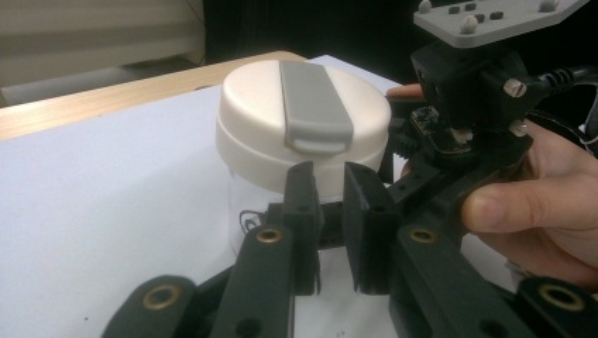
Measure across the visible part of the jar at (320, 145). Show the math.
True size ≈ 6.9 cm
Edges: (225, 160), (387, 136)
Size in pixels = √((387 − 225)² + (160 − 136)²) = 164 px
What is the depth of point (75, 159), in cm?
25.1
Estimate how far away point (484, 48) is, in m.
0.121
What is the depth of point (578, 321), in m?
0.049
